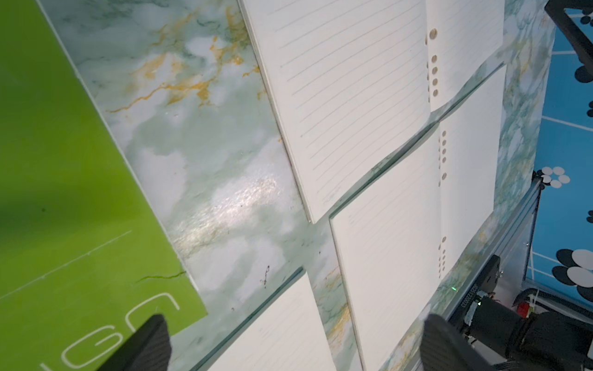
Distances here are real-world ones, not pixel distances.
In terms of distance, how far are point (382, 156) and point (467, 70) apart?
0.14m

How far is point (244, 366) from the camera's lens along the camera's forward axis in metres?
0.21

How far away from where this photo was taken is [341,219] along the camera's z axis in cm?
23.2

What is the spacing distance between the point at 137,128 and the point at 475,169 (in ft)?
1.27

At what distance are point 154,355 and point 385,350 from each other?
31.3 cm

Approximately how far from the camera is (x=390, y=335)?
0.35 m

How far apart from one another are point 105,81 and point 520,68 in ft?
1.58

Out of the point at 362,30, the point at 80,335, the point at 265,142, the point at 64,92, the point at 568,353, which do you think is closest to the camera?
the point at 64,92

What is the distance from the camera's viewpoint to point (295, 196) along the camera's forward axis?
0.646 ft

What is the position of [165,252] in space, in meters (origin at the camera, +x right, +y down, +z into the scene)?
(-0.058, 0.027, 0.140)

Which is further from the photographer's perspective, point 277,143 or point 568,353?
point 568,353

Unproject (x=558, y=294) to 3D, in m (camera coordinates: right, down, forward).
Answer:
(0.617, 0.236, 0.777)

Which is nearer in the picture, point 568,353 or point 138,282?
point 138,282

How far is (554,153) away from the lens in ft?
2.02

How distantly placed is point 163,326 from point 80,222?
52mm

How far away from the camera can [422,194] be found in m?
0.31

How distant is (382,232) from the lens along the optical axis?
0.28 m

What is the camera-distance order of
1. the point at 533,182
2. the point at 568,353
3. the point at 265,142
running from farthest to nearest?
the point at 533,182 > the point at 568,353 > the point at 265,142

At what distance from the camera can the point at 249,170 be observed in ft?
0.55

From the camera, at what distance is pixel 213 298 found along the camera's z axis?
177 mm

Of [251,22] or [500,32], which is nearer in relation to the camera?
[251,22]

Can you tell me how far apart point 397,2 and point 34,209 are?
0.727 ft

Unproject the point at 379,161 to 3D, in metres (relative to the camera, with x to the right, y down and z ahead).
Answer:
(0.064, -0.019, 0.244)
